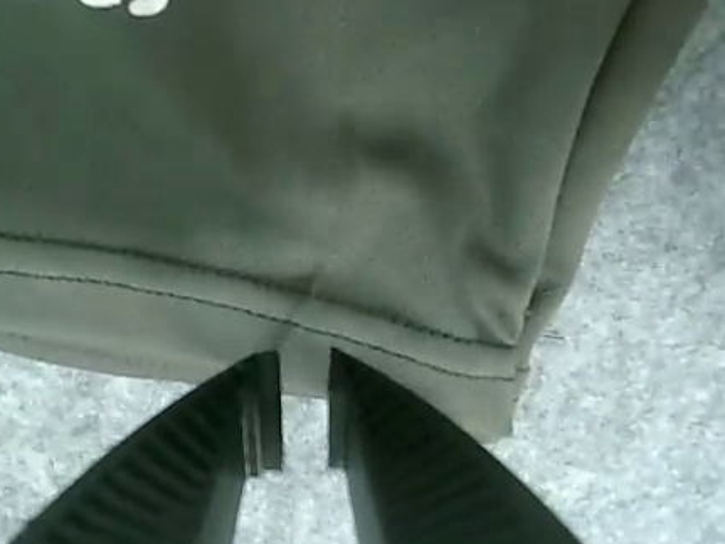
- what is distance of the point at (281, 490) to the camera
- 18.5 cm
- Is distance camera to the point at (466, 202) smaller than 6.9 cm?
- No
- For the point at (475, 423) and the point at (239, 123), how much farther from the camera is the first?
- 3.2 cm
